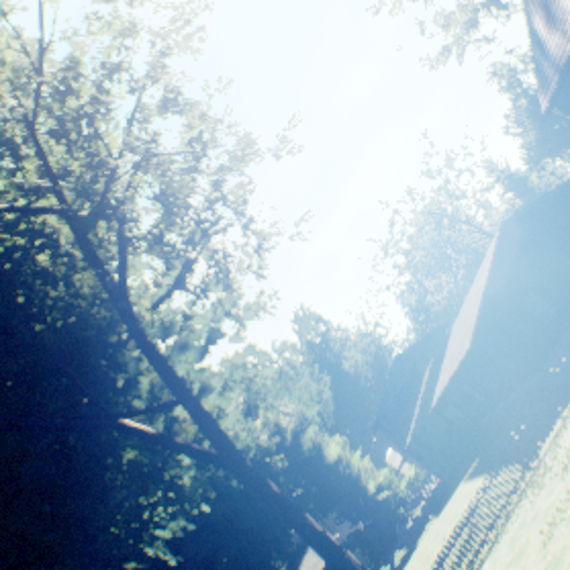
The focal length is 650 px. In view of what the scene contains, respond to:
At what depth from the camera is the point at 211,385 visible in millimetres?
23136

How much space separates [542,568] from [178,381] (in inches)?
384

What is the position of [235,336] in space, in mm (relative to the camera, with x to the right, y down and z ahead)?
(-1458, 1462, 23551)

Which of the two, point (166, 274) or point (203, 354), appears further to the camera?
point (203, 354)

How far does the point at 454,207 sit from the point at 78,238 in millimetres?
65642

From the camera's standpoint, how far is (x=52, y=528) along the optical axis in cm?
2158

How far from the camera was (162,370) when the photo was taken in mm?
16878

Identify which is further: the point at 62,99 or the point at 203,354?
the point at 203,354

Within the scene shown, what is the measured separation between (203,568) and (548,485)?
41.1 meters

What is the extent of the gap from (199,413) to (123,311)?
2.98 metres

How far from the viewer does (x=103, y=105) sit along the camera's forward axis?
16.3 m

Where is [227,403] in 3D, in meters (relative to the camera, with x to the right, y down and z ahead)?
(-1.71, 3.73, 24.29)

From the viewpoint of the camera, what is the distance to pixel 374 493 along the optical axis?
55468mm

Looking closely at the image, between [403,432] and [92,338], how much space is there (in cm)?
4742

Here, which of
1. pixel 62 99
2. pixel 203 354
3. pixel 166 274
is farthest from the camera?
pixel 203 354

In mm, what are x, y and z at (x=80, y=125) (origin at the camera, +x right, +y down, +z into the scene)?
(-4434, -3672, 15057)

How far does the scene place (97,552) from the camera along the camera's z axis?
78.8 feet

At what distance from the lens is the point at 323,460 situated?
57.3 metres

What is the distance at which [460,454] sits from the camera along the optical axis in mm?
51989

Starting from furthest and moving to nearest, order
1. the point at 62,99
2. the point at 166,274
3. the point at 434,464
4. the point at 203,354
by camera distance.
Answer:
the point at 434,464 > the point at 203,354 > the point at 166,274 > the point at 62,99

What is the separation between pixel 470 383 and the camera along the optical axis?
42.5 meters

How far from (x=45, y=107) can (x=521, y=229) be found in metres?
23.3
